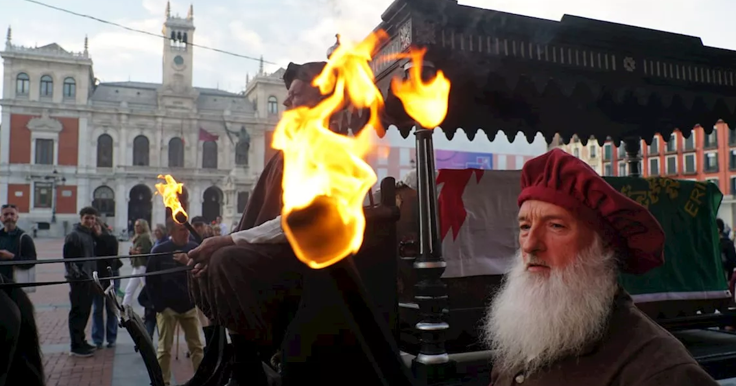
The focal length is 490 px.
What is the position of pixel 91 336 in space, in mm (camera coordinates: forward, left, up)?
(7904, 4415, -2291)

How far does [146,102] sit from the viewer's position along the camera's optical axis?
47.7 metres

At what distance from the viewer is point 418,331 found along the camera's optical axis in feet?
12.0

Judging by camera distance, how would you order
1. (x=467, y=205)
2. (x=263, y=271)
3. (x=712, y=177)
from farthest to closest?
(x=712, y=177) > (x=467, y=205) > (x=263, y=271)

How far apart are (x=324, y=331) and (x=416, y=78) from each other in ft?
6.08

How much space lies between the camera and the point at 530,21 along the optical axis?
3.67 meters

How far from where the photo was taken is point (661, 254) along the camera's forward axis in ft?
4.76

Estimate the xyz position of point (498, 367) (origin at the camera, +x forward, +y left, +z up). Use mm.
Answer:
(1753, -467, -623)

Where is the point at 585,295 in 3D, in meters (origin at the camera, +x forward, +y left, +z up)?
(1.47, -0.65, -0.31)

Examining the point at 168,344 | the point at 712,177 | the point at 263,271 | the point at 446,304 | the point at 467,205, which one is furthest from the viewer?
the point at 712,177

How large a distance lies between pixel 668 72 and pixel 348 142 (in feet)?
10.3

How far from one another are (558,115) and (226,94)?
48.8 meters

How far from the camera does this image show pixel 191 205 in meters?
45.9

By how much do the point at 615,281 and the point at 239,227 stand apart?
78.8 inches

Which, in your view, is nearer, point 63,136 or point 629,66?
point 629,66

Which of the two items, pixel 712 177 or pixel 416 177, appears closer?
pixel 416 177

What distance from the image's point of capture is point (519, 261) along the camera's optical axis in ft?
5.95

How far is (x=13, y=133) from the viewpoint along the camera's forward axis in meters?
42.5

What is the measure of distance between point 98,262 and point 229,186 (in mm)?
34722

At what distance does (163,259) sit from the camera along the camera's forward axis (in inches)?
231

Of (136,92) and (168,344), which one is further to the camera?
(136,92)

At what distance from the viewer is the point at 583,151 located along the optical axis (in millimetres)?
46805

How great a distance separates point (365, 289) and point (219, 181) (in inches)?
1834
